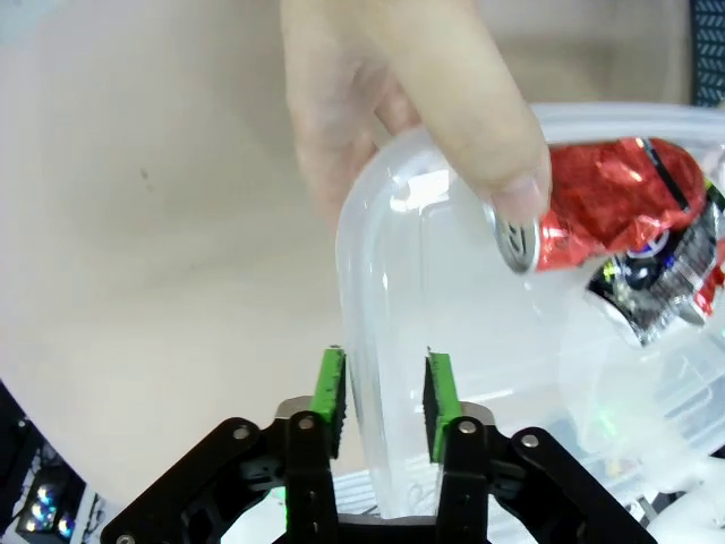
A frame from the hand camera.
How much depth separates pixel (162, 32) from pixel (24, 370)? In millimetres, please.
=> 112
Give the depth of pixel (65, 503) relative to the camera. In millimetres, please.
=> 1415
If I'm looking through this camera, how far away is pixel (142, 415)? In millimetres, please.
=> 410
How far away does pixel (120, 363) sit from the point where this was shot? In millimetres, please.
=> 374
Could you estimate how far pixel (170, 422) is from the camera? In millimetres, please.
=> 420
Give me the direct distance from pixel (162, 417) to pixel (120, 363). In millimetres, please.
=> 85
